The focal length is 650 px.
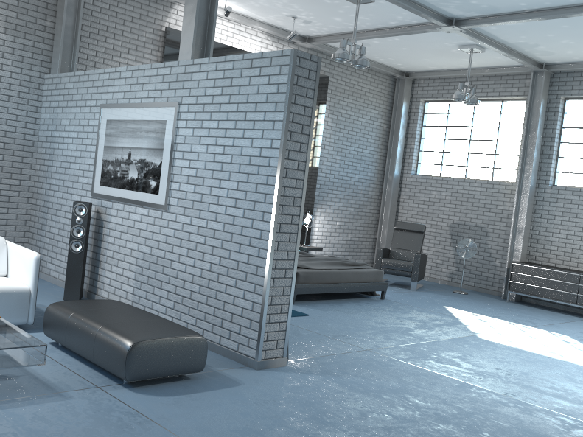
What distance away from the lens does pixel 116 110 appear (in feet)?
22.4

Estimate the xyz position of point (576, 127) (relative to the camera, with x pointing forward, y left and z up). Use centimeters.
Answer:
(1092, -475, 152)

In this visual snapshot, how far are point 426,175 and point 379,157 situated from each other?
981 mm

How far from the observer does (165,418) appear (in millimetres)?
3857

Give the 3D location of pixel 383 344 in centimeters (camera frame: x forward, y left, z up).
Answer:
(654, -92, -126)

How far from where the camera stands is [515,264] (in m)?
10.8

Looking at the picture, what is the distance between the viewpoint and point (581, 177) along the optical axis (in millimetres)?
10817

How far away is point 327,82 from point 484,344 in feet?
19.6

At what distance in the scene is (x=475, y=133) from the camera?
12.2 m

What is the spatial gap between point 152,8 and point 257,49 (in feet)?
6.51

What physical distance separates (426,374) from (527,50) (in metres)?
6.55

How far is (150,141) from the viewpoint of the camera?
6.33m

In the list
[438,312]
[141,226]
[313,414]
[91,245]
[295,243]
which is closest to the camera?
[313,414]

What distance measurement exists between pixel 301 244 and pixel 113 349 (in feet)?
23.1

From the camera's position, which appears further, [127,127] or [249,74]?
[127,127]

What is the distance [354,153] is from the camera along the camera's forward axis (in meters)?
12.5

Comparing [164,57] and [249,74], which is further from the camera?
[164,57]

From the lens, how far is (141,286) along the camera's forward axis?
20.8ft

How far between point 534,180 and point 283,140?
286 inches

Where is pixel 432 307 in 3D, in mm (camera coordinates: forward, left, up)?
(9306, -2000, -1267)

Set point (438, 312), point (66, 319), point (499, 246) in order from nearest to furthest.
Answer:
point (66, 319) < point (438, 312) < point (499, 246)

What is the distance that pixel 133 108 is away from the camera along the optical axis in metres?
6.60

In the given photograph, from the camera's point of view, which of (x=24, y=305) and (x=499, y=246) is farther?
(x=499, y=246)
